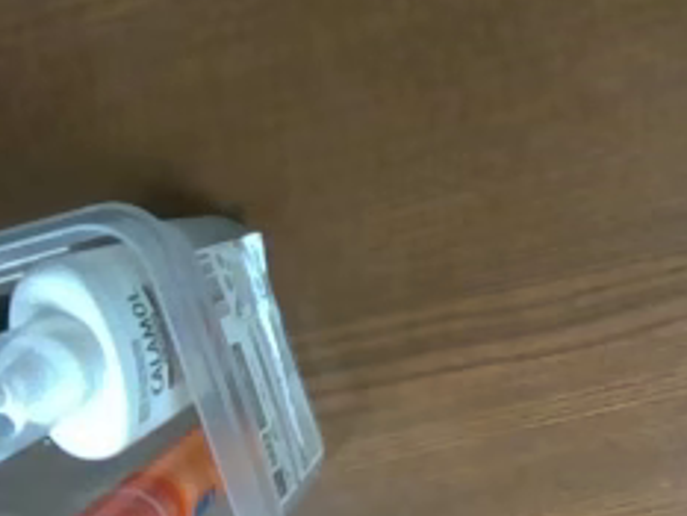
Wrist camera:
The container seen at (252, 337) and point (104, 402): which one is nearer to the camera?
Point (104, 402) is nearer.

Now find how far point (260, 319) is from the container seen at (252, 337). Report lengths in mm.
Close to 12 mm.

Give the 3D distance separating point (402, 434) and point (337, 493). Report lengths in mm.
It's about 38 mm.

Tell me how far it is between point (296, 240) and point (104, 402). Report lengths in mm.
~114 mm

